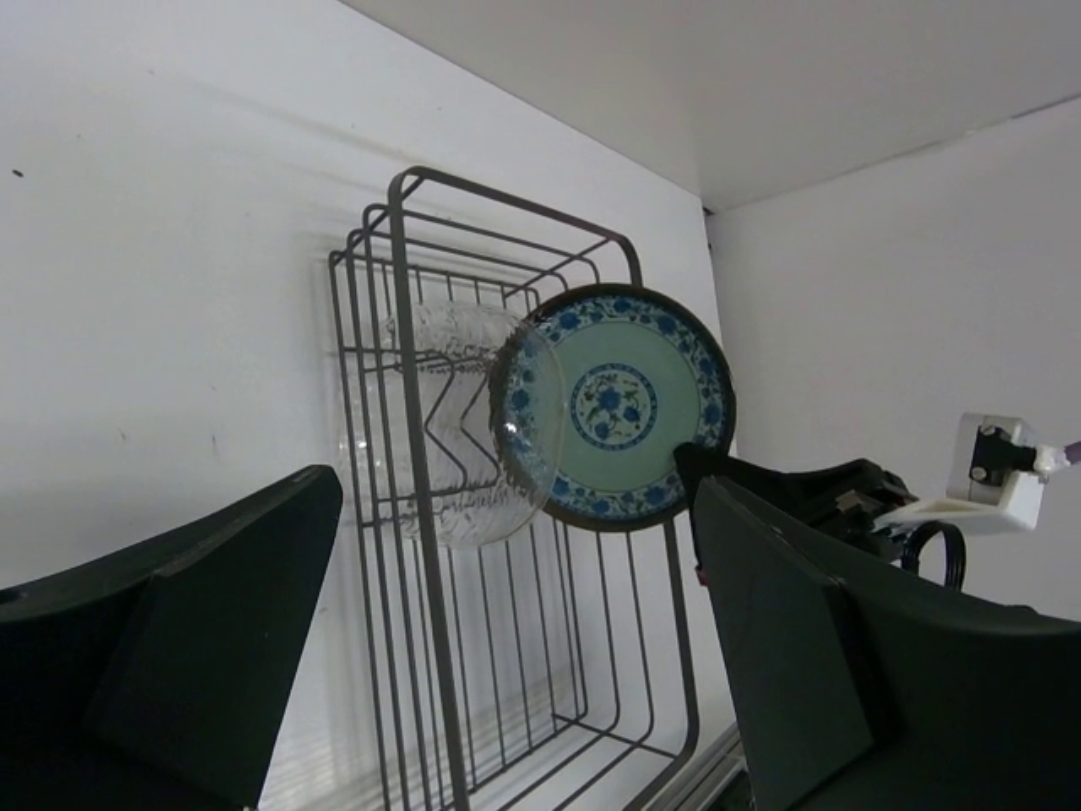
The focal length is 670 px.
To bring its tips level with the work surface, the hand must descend 0.262 metres.
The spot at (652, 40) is 0.137 metres above the work surface.
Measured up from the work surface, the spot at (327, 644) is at 0.000 metres.
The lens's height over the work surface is 0.361 metres.
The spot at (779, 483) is 0.243 metres above the work surface.
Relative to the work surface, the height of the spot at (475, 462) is 0.079 metres.
